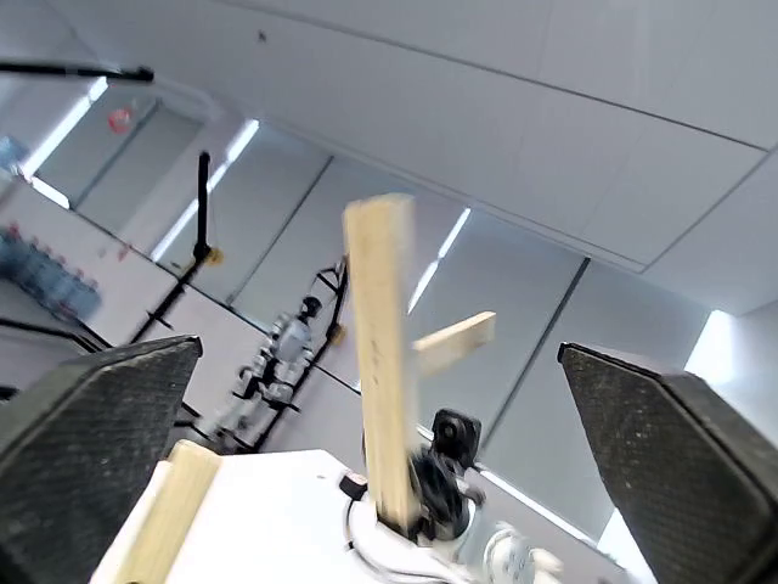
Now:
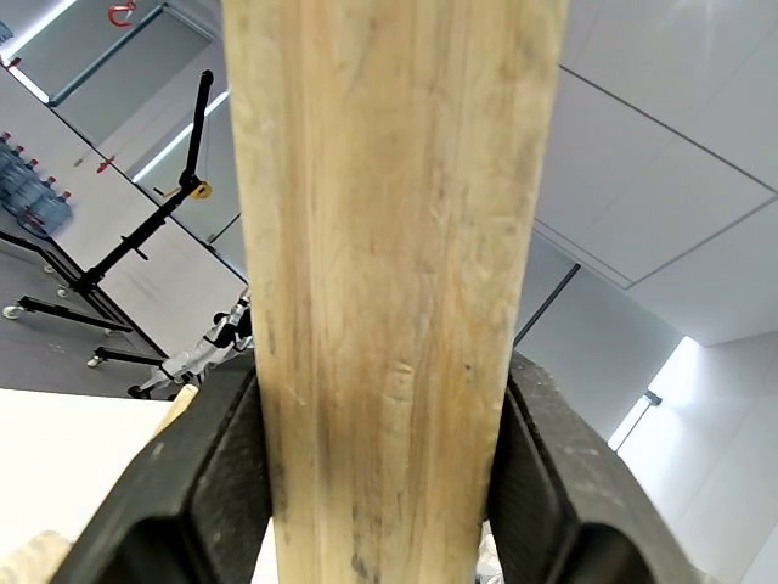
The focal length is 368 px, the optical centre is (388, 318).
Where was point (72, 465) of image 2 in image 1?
hidden
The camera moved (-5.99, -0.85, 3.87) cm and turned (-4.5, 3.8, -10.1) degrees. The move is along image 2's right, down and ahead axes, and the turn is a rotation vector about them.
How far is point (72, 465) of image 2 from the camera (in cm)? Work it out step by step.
In image 1: hidden, so can't triangulate
Depth by eye ≈ 44.9 cm
